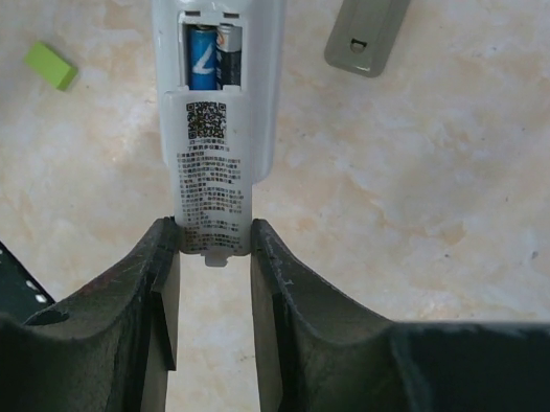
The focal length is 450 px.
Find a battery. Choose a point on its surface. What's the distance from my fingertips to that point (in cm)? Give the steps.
Where the fingertips would meet: pixel (215, 226), depth ≈ 14.9 cm
Battery: pixel (200, 35), depth ≈ 12.0 cm
Forward = object depth − fingertip depth = 12.0 − 14.9 = -2.9 cm
Right of the fingertips ≈ -0.3 cm
Down from the fingertips ≈ -5.5 cm
Distance = √(forward² + right² + down²) = √((-2.9)² + (-0.3)² + (-5.5)²) = 6.2 cm
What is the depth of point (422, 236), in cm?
35.1
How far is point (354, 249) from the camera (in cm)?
36.3
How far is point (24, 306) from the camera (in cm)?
42.7
